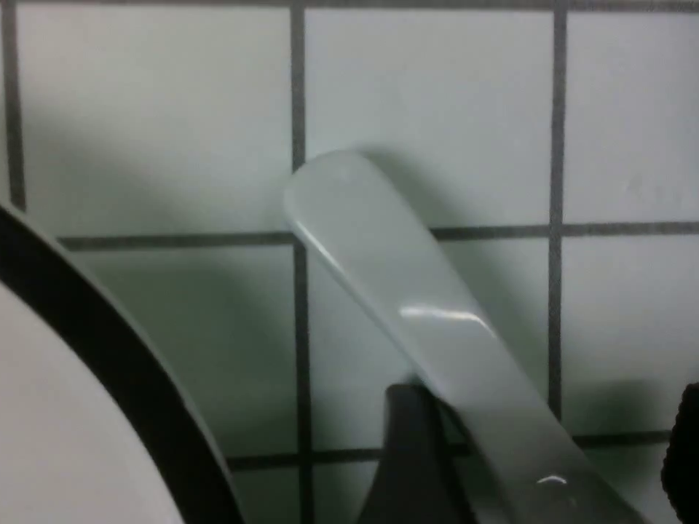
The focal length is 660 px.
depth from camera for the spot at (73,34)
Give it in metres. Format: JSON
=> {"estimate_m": 0.098}
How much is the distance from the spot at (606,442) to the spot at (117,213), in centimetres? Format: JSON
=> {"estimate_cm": 9.3}
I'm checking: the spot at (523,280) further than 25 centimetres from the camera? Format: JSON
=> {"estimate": false}
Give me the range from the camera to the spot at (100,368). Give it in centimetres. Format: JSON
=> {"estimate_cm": 8.3}
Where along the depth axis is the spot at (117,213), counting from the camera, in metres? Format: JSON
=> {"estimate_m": 0.102}
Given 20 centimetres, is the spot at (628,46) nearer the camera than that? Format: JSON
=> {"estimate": true}
